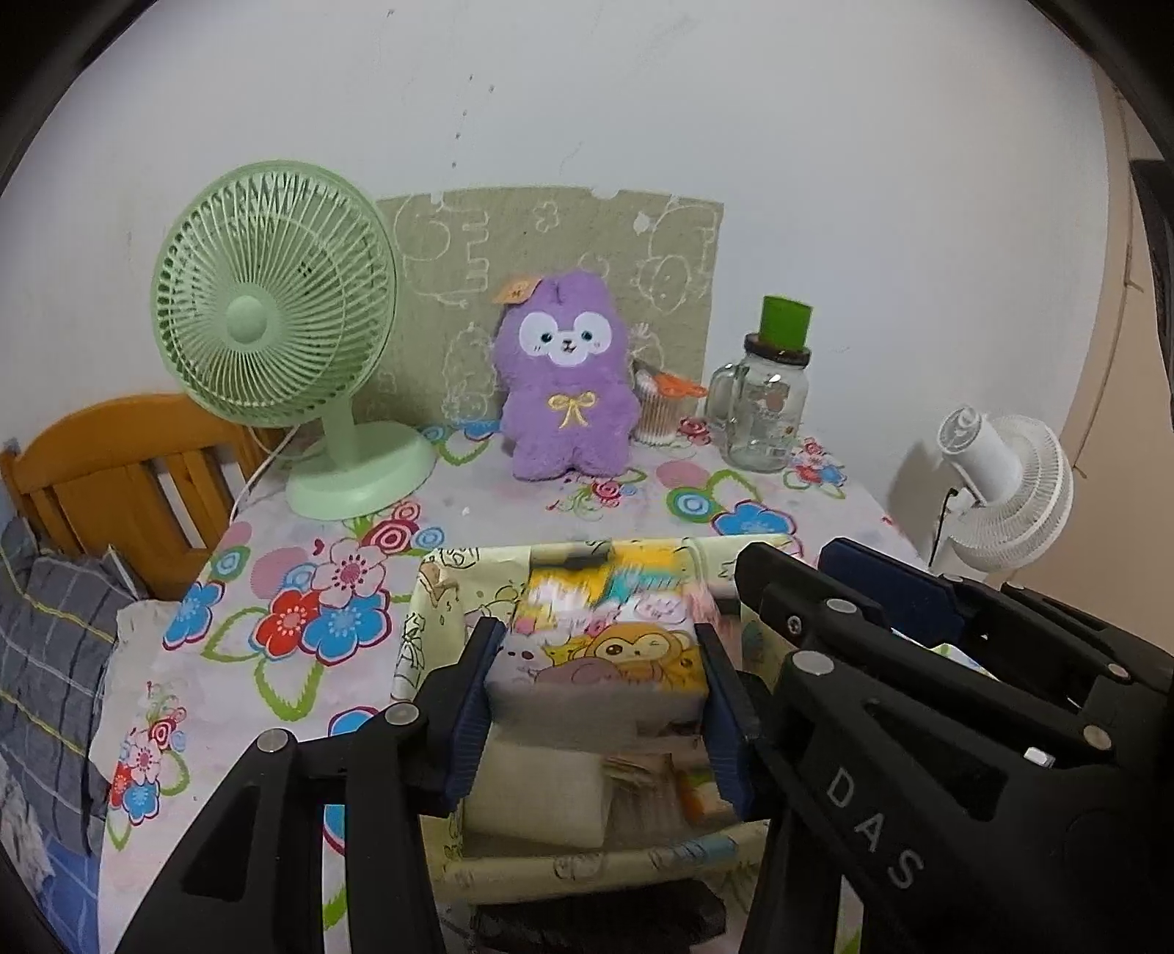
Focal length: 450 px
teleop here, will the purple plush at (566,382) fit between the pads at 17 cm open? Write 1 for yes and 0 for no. 1
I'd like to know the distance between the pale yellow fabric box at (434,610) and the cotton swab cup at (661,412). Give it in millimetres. About 365 mm apart.
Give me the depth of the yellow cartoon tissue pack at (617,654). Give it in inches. The yellow cartoon tissue pack at (617,654) sits about 3.9 in away.
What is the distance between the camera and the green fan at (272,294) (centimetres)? It's 22.2 cm away.
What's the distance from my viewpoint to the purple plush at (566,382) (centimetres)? 41.6 cm, roughly.
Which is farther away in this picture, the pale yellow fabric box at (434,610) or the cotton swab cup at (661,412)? The cotton swab cup is further away.
